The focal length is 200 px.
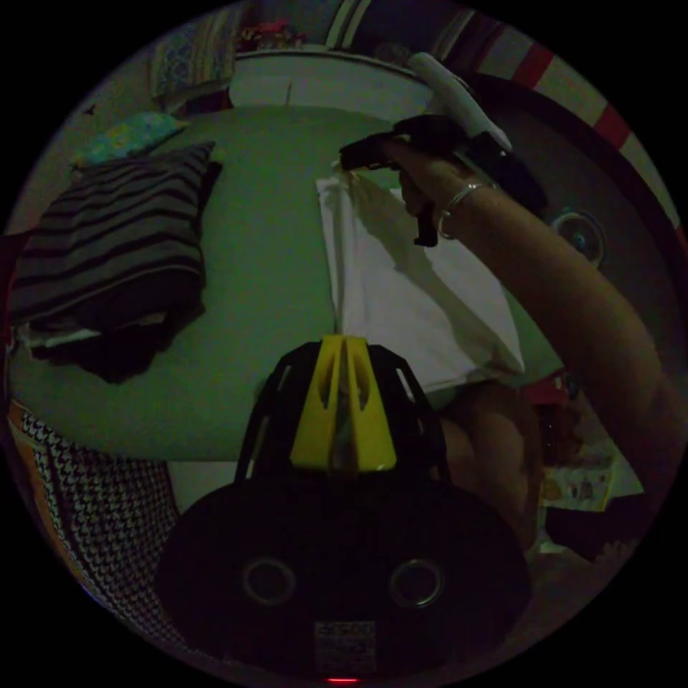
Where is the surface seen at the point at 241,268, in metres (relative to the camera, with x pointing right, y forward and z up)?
(-0.164, 0.271, 0.128)

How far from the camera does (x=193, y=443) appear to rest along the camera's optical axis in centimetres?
21.6

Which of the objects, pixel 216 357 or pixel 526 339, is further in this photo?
pixel 526 339

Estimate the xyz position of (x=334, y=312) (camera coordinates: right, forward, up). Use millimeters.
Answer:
(-20, 291, 57)

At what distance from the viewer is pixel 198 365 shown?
23.2 cm

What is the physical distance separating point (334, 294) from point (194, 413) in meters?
0.264

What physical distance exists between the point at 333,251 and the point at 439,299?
201 mm

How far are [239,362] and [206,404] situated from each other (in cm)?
7.3

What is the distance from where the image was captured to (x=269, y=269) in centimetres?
28.2

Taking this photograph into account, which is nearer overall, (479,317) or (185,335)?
(185,335)

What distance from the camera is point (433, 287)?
1.098 ft

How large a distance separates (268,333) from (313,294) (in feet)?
0.287

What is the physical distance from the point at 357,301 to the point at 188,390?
274 millimetres

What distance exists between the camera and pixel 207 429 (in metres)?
0.222

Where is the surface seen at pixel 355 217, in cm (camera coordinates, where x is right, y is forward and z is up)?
(1.5, 33.3, 25.3)

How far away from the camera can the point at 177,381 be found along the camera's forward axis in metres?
0.218

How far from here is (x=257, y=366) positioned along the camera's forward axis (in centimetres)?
25.3

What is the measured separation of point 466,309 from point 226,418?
42.9 centimetres

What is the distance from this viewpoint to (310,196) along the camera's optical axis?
0.336m

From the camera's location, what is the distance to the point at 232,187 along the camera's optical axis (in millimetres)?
314

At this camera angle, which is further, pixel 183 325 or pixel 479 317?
pixel 479 317
